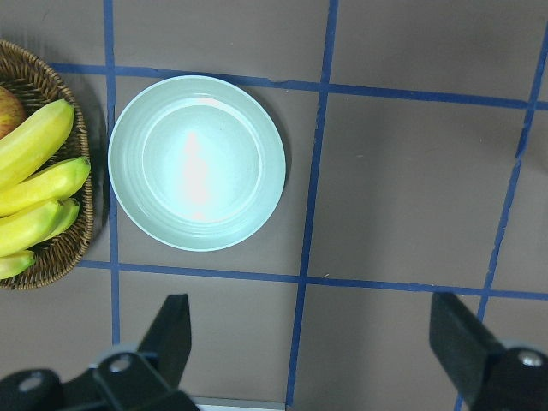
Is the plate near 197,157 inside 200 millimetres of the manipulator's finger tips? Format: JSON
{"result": false}

